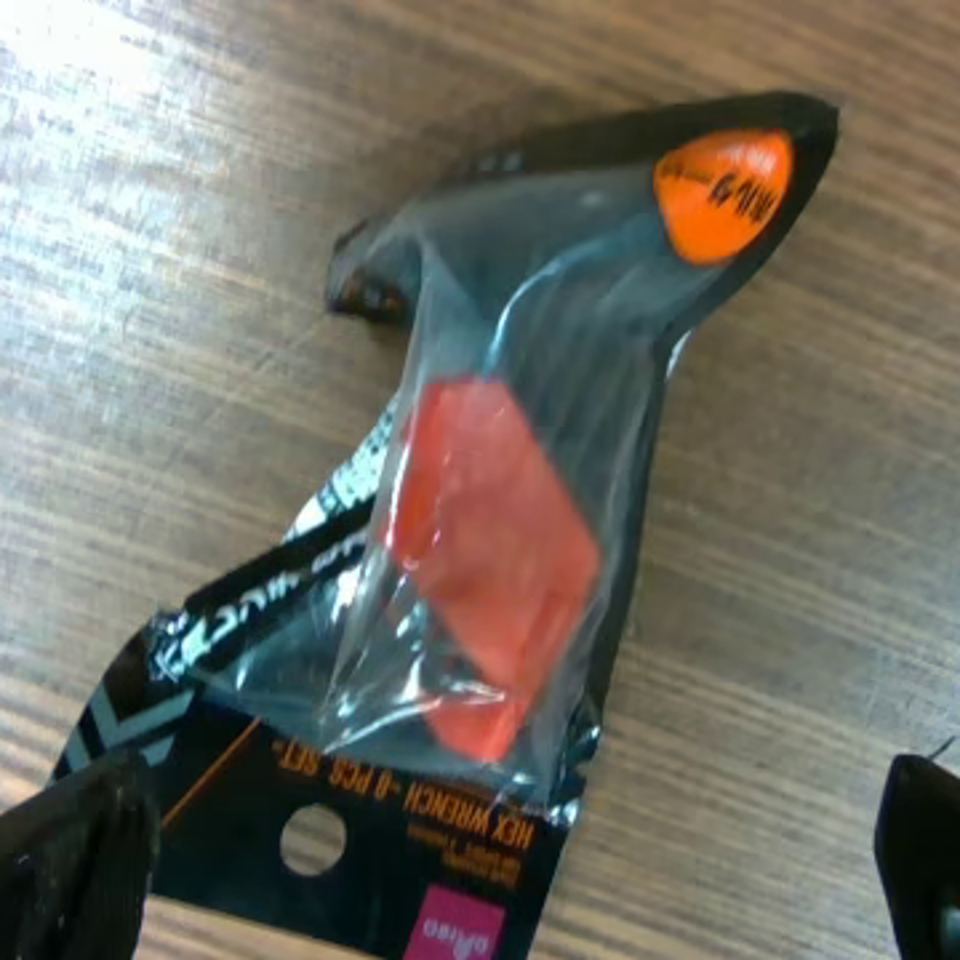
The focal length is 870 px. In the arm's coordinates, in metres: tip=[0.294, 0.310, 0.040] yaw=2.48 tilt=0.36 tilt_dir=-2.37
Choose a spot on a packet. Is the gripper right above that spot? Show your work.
Packet: pixel (369, 684)
Going straight down, the gripper lands at: (506, 714)
Offset right in the image ≈ -0.019 m
Offset up in the image ≈ 0.004 m
Image right, in the arm's axes = (cos(yaw), sin(yaw)) = (cos(2.48), sin(2.48)) = (-0.789, 0.614)
Image up, in the arm's axes = (-sin(yaw), cos(yaw)) = (-0.614, -0.789)
Move = offset right × image right + offset up × image up = -0.019 × (-0.789, 0.614) + 0.004 × (-0.614, -0.789) = (0.013, -0.015) m
Target = tip + move = (0.294, 0.310) + (0.013, -0.015) = (0.307, 0.295) m
Length of the move = √(0.013² + (-0.015)²) = 0.01985 m
Lined up (within 0.02 m)? 0.01985 < 0.02, so yes
